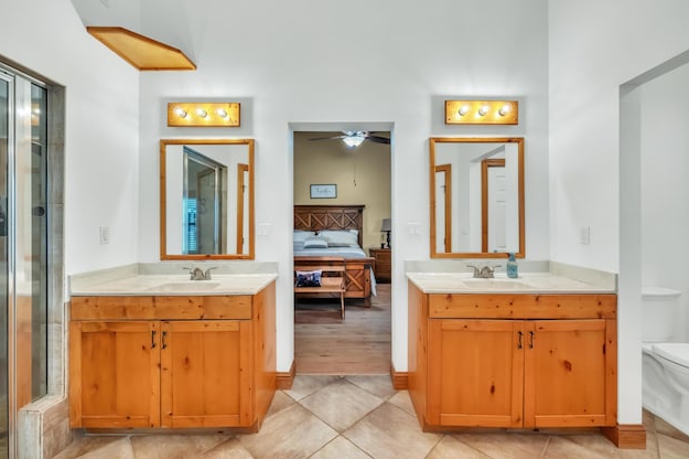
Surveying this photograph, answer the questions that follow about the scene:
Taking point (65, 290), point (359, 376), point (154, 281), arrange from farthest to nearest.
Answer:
point (359, 376) > point (154, 281) > point (65, 290)

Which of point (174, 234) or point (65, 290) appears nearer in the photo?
point (65, 290)

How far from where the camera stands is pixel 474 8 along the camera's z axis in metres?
2.38

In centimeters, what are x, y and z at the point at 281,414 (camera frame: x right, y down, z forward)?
(-41, 121, 205)

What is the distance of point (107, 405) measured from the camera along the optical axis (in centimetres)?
177

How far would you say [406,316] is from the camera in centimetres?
238

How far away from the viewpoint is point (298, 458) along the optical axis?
1.67 meters

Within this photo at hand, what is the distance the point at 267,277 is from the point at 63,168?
133 centimetres

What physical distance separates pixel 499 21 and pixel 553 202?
1424 millimetres

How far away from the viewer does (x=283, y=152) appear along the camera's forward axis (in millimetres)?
2372

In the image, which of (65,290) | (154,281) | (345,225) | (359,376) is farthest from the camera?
(345,225)

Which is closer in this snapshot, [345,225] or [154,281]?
[154,281]

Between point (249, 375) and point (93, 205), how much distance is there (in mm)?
1443

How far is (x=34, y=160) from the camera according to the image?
1.69 m

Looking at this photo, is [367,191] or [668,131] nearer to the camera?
[668,131]

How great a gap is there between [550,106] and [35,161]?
3321mm

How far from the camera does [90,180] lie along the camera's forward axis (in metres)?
1.96

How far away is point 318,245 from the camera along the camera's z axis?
566 centimetres

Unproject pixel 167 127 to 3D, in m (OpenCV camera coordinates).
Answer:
(-1.34, -0.77, 2.38)

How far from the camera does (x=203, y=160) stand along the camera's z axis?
2.42 meters

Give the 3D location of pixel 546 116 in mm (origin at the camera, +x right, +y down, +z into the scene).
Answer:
(1526, -853, 2371)

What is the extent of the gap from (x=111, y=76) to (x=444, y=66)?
2340 millimetres

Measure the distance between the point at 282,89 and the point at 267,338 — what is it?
1808 millimetres
